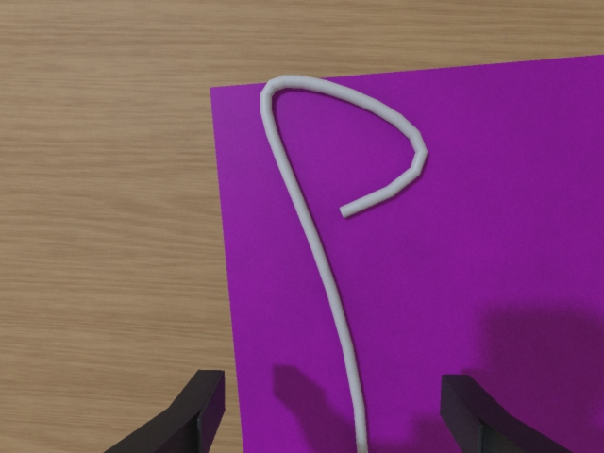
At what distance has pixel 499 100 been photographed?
16.7cm

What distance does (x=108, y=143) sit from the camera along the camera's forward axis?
178 mm

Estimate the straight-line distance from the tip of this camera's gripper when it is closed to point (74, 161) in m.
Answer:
0.174

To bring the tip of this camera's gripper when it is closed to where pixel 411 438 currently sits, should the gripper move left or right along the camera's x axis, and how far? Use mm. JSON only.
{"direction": "right", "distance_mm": 49}

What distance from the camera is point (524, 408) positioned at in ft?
0.603

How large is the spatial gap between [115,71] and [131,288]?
0.115 meters

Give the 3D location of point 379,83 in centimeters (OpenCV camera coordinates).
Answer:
(3.9, -7.2, 16.8)

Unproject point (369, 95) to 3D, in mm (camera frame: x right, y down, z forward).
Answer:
(34, -66, 169)

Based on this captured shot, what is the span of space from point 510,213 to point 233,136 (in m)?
0.148

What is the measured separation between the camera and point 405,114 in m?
0.169

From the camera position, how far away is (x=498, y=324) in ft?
0.588

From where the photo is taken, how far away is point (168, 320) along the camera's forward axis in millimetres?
187

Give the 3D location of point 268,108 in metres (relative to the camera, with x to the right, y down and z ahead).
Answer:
(-0.017, -0.059, 0.167)

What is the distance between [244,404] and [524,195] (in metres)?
0.188

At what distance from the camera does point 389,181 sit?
17.4 cm

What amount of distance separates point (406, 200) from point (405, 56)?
0.234 ft

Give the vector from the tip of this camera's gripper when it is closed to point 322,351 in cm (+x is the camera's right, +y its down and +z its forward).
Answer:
(-0.1, 0.0, 4.6)

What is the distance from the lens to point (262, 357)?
187 millimetres

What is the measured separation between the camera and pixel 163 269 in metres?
0.184

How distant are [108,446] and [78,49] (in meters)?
0.222

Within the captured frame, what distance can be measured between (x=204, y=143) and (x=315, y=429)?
6.68 inches
